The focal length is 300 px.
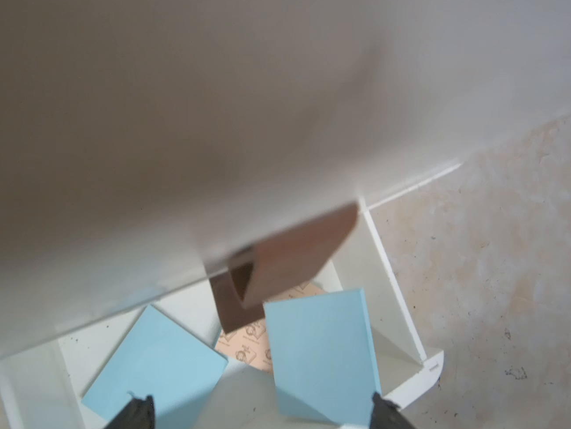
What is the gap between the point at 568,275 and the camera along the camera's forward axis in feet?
1.313

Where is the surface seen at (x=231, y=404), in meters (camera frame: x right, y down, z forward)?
(-0.043, 0.142, 0.224)

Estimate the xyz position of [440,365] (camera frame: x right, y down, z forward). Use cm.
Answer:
(10.6, 9.9, 21.7)

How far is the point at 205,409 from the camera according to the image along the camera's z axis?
0.216m

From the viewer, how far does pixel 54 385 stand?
0.168 metres

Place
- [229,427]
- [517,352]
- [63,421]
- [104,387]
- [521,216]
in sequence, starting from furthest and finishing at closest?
[521,216]
[517,352]
[229,427]
[104,387]
[63,421]

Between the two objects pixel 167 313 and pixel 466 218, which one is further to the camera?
pixel 466 218

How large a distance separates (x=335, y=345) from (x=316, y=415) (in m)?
0.049

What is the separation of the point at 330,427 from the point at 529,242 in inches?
13.31

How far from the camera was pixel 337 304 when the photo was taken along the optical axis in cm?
18.3

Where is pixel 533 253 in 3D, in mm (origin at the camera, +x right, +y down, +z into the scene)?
(287, 44, 387)

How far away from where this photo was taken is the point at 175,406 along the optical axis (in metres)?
0.208

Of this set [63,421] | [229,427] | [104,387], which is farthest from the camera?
[229,427]

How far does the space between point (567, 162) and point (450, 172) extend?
0.192 metres

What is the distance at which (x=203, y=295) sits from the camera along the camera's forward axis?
23.2 centimetres

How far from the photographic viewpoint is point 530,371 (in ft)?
1.157

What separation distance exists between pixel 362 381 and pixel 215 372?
11.3 cm

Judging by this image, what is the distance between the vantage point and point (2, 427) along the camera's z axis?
0.560 feet

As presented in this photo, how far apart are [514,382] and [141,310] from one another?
389 mm

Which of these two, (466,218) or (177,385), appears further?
(466,218)

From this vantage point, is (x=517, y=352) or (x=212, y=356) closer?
(x=212, y=356)

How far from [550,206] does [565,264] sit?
0.068 meters

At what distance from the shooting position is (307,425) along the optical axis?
0.628ft
